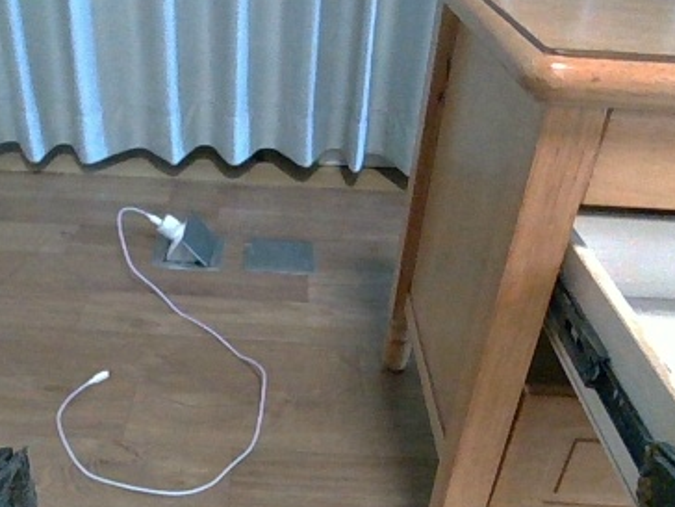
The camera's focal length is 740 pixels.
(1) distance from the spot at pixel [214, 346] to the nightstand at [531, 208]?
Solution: About 0.648 m
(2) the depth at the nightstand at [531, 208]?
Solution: About 0.490 m
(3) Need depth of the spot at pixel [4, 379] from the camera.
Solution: About 0.929 m
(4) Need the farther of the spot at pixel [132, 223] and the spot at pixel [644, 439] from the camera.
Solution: The spot at pixel [132, 223]
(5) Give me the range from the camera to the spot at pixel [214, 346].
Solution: About 1.044 m
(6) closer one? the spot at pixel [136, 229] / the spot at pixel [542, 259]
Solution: The spot at pixel [542, 259]
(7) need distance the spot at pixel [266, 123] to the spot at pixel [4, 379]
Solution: About 0.845 m
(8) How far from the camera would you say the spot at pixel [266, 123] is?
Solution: About 1.593 m
